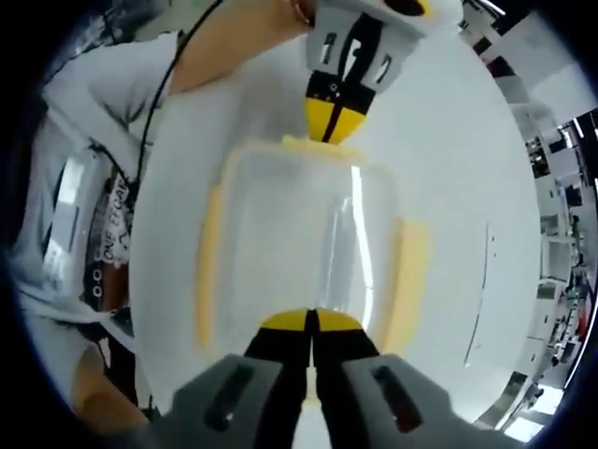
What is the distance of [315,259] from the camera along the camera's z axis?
0.20 meters

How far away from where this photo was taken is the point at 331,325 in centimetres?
8.4

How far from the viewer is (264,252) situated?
0.19 meters

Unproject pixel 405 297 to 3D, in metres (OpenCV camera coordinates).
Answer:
(0.120, 0.092, 0.212)

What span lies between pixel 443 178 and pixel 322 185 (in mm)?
196

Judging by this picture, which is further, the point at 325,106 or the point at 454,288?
the point at 454,288

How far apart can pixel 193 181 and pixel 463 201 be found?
0.39 meters

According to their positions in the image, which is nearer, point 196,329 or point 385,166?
point 196,329

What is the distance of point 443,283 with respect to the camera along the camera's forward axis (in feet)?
0.74

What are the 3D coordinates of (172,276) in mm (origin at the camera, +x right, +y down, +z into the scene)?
(-149, 57, 171)

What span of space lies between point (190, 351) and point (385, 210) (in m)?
0.29

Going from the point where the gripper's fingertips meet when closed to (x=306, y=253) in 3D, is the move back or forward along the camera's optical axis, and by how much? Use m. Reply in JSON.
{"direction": "forward", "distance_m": 0.071}

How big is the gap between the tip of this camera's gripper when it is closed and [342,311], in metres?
0.09

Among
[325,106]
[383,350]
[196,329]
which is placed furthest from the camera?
[383,350]

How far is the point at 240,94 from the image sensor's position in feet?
0.68

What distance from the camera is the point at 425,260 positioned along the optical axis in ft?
0.73

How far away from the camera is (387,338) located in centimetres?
20.2

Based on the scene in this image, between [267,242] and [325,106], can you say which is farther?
[267,242]

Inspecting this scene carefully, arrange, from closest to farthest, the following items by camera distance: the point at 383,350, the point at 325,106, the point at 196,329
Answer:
the point at 325,106
the point at 196,329
the point at 383,350

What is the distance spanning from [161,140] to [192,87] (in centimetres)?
9.6

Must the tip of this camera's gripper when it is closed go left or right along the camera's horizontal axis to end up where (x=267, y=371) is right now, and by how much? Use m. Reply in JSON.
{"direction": "left", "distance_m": 0.025}

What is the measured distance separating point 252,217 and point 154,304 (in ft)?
0.53

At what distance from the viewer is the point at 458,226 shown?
241 mm

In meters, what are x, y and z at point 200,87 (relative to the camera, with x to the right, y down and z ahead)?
(-0.156, -0.197, 0.200)

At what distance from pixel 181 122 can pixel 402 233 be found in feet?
1.03

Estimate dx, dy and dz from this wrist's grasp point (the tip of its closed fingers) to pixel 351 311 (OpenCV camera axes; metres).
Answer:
(0.036, 0.041, 0.072)

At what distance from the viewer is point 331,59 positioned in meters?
0.10
